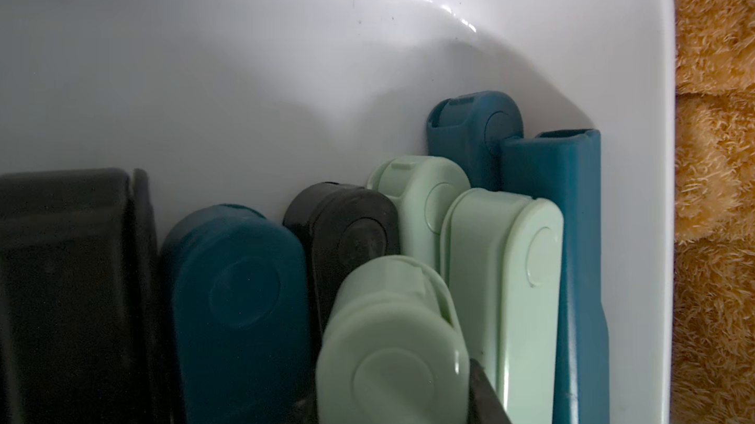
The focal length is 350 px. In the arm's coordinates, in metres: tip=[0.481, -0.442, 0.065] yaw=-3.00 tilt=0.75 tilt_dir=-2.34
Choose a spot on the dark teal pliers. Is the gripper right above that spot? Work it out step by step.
Dark teal pliers: at (237, 289)
Going straight down, the gripper lands at: (397, 386)
Error right in the picture: about -0.038 m
Error up in the picture: about 0.031 m
Picture right, in the arm's axes = (cos(yaw), sin(yaw)) = (cos(-3.00), sin(-3.00)) = (-0.990, -0.141)
Picture up, in the arm's axes = (-sin(yaw), cos(yaw)) = (0.141, -0.990)
Move = error right * picture right + error up * picture up = -0.038 * (-0.990, -0.141) + 0.031 * (0.141, -0.990) = (0.042, -0.025) m
Goal = tip + move = (0.481, -0.442) + (0.042, -0.025) = (0.523, -0.467) m
Distance to move = sqrt(0.042^2 + (-0.025)^2) = 0.049 m
Lined up (within 0.02 m)? 0.049 >= 0.02, so no
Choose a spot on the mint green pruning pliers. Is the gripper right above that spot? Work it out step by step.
Mint green pruning pliers: at (392, 377)
Going straight down, the gripper lands at: (397, 386)
Error right in the picture: about -0.015 m
Error up in the picture: about 0.016 m
Picture right, in the arm's axes = (cos(yaw), sin(yaw)) = (cos(-3.00), sin(-3.00)) = (-0.990, -0.141)
Picture up, in the arm's axes = (-sin(yaw), cos(yaw)) = (0.141, -0.990)
Move = error right * picture right + error up * picture up = -0.015 * (-0.990, -0.141) + 0.016 * (0.141, -0.990) = (0.017, -0.014) m
Goal = tip + move = (0.481, -0.442) + (0.017, -0.014) = (0.498, -0.456) m
Distance to move = sqrt(0.017^2 + (-0.014)^2) = 0.022 m
Lined up (within 0.02 m)? 0.022 >= 0.02, so no
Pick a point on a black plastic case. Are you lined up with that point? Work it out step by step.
Black plastic case: at (341, 230)
Going straight down, the gripper lands at: (397, 386)
Error right in the picture: about -0.011 m
Error up in the picture: about 0.040 m
Picture right, in the arm's axes = (cos(yaw), sin(yaw)) = (cos(-3.00), sin(-3.00)) = (-0.990, -0.141)
Picture up, in the arm's axes = (-sin(yaw), cos(yaw)) = (0.141, -0.990)
Move = error right * picture right + error up * picture up = -0.011 * (-0.990, -0.141) + 0.040 * (0.141, -0.990) = (0.017, -0.038) m
Goal = tip + move = (0.481, -0.442) + (0.017, -0.038) = (0.498, -0.480) m
Distance to move = sqrt(0.017^2 + (-0.038)^2) = 0.042 m
Lined up (within 0.02 m)? 0.042 >= 0.02, so no
